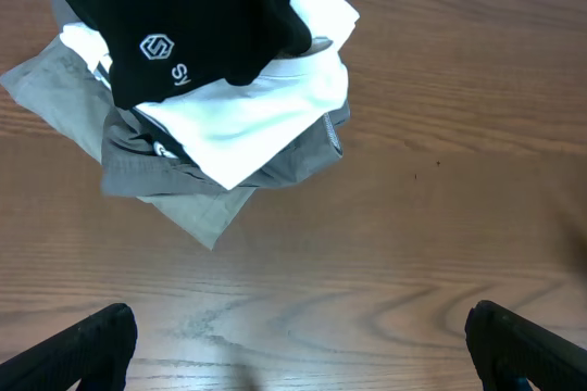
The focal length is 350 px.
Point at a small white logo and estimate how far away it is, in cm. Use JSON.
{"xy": [155, 45], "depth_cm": 24.9}
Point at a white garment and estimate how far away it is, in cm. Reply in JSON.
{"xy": [233, 124], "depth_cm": 31.8}
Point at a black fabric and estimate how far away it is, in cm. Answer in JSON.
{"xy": [228, 34], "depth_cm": 26.8}
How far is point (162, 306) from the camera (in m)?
0.398
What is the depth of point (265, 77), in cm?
31.6
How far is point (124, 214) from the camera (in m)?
0.398
